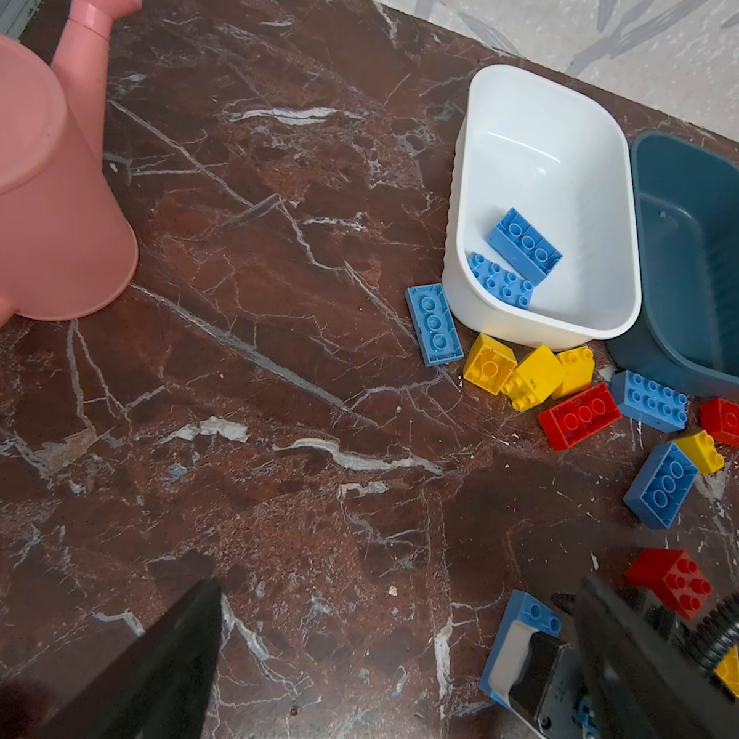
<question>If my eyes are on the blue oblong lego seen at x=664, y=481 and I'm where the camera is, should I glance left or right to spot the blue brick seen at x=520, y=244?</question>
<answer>left</answer>
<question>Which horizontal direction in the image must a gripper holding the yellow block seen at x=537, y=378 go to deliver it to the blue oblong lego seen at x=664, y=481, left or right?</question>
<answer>right</answer>
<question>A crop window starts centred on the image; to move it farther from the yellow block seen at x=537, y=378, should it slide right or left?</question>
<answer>left</answer>
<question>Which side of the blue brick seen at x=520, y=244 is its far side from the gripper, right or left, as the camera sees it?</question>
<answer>right</answer>
